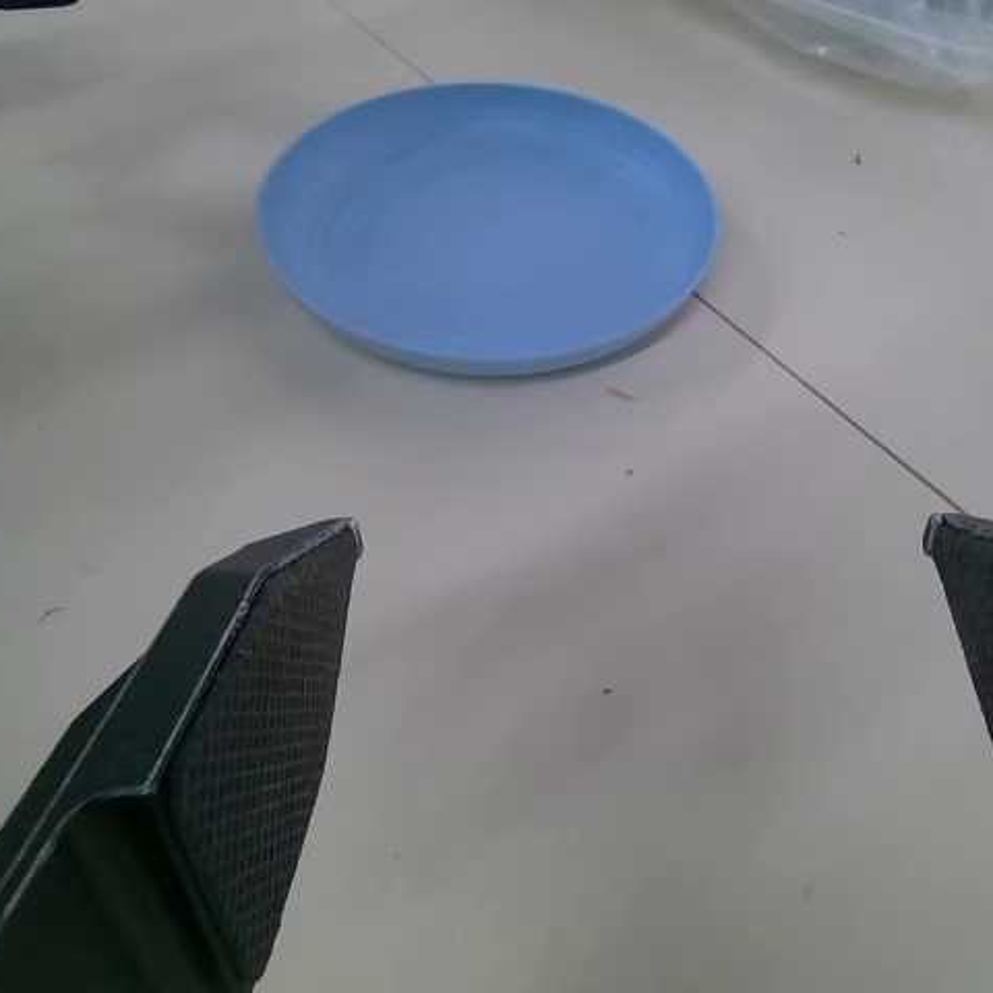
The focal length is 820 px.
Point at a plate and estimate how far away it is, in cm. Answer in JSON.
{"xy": [480, 228], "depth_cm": 39.4}
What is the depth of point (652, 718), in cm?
24.5
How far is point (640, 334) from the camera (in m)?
0.34
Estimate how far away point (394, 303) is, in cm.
35.5
